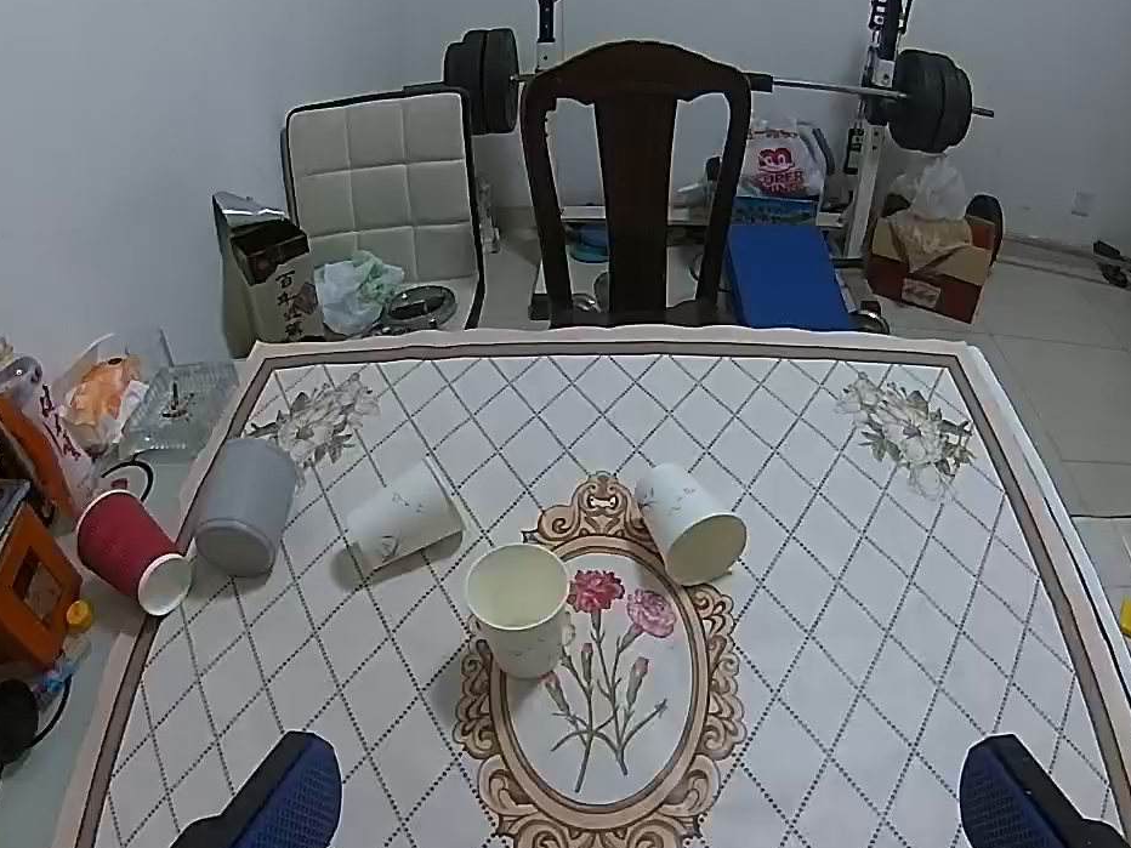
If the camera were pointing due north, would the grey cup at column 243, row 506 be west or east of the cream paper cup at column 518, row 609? west
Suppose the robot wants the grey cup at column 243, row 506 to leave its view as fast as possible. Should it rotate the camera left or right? right
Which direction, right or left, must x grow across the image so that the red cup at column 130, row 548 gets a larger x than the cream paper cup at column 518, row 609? left
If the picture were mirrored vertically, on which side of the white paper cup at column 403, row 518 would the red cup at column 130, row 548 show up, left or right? left
